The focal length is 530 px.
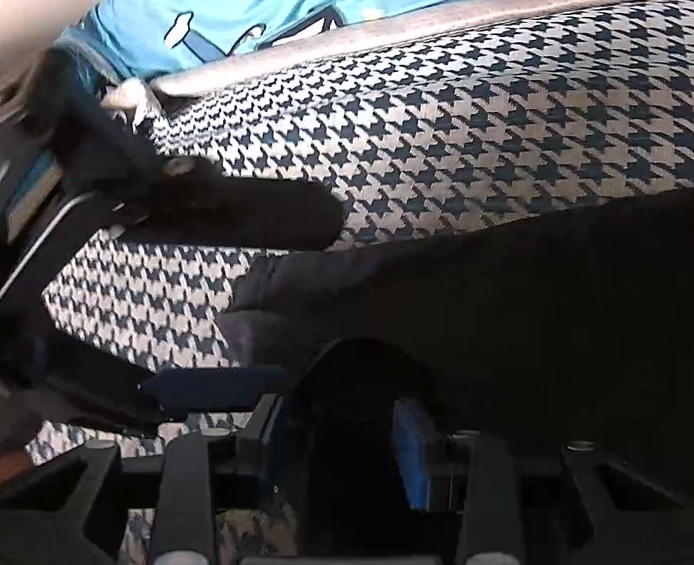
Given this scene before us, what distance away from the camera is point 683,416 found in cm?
14.9

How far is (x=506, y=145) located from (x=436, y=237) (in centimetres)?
7.8

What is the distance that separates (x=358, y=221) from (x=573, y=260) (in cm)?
13.9

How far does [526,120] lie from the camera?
0.29 metres

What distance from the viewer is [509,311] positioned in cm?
21.6

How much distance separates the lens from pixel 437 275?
247mm

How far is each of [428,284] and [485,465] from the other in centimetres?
16.8

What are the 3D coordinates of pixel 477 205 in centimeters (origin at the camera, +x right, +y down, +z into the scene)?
(6.9, -4.1, 27.5)

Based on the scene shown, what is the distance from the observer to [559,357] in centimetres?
19.1

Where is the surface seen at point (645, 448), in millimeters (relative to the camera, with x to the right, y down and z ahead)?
(100, 55, 152)

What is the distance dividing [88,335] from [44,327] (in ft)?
0.81

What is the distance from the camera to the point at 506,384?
7.77 inches

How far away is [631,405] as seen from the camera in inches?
6.48

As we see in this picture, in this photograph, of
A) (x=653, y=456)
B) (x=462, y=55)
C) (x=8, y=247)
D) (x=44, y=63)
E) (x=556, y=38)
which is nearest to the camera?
(x=44, y=63)

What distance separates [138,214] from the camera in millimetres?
105

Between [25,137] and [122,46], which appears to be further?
[122,46]

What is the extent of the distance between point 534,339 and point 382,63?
0.31 meters

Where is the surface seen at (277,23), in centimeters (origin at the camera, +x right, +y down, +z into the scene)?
(-7.3, -27.5, 51.4)

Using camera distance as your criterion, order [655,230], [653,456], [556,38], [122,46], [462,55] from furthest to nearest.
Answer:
[122,46], [462,55], [556,38], [655,230], [653,456]

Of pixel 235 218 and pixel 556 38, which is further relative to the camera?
pixel 556 38

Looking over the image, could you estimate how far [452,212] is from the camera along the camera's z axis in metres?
0.28

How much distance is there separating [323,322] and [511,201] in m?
0.12
